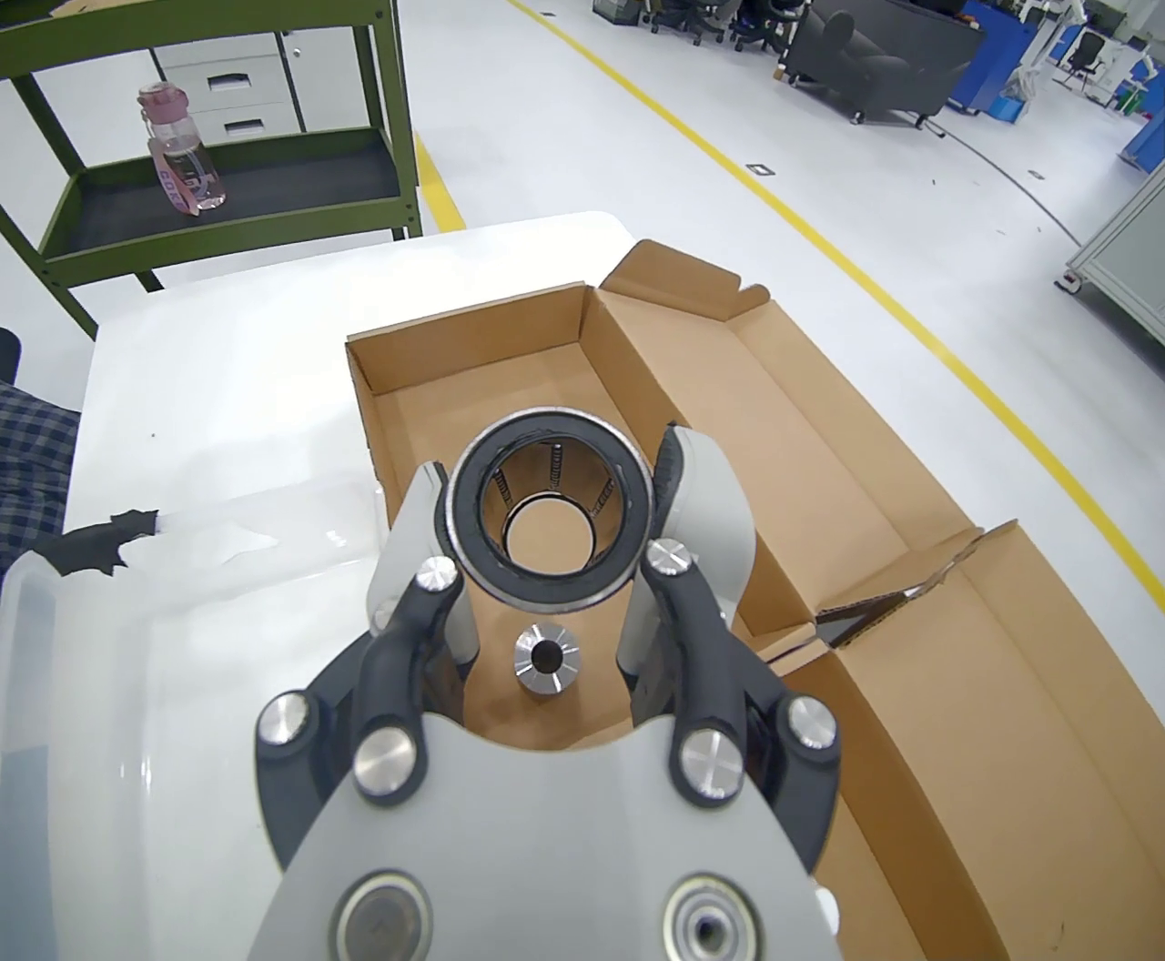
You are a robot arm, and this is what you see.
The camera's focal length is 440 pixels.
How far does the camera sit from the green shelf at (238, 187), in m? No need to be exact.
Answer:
0.88 m.
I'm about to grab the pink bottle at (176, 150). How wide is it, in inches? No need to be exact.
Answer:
4 in.
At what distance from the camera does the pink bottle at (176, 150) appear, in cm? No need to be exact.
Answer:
76 cm.
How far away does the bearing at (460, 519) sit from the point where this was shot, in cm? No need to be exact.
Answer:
10 cm.
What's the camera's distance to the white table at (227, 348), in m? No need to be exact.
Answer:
0.41 m.
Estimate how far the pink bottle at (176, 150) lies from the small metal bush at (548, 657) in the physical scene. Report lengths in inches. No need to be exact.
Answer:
45 in.
